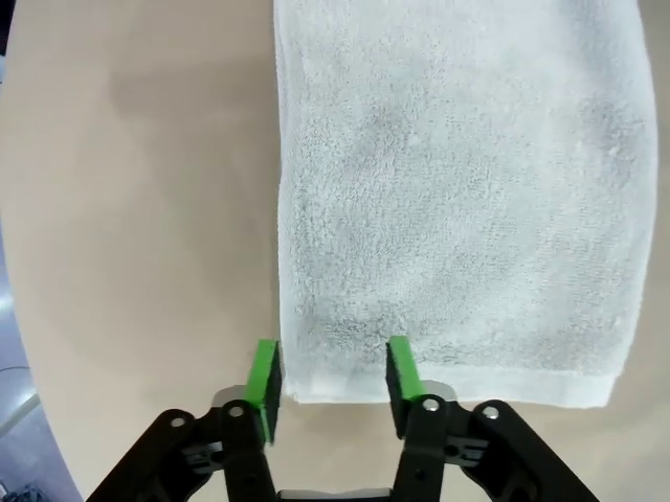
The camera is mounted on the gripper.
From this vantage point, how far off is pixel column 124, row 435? 22.1 cm
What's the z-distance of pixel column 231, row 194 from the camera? 16.5 cm
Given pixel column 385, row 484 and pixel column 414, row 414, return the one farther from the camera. pixel column 385, row 484
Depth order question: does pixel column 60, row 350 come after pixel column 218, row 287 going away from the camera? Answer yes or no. yes
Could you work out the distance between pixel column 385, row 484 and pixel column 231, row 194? 19.2 cm
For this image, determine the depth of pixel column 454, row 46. 13.7 cm
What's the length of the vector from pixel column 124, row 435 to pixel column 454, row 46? 30.6 cm
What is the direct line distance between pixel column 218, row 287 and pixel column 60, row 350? 14.2 cm
